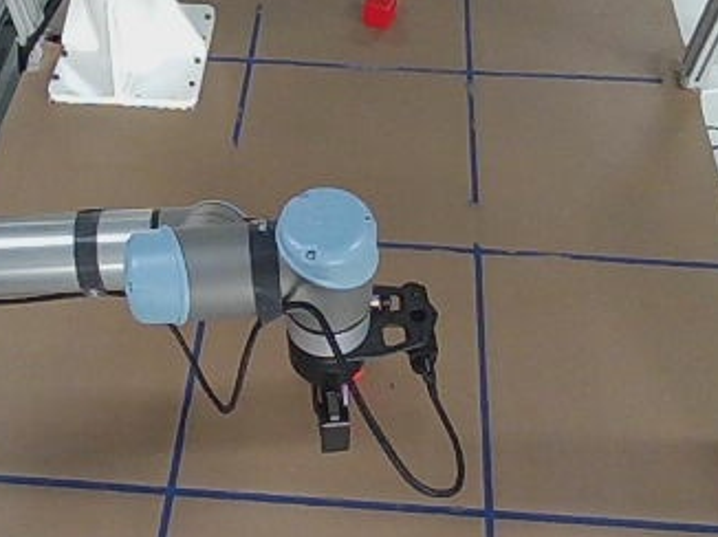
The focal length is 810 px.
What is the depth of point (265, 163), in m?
1.34
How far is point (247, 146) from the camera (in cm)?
136.1
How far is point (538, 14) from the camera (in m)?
1.56
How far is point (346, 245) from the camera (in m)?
0.59
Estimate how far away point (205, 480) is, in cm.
103.3
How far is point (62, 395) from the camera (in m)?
1.10
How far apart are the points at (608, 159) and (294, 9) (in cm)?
65.5
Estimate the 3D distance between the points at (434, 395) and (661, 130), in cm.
65.4
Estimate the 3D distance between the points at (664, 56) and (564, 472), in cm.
84.9
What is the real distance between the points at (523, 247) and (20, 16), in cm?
93.1
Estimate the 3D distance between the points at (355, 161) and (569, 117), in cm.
38.4
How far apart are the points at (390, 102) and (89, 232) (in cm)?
80.9
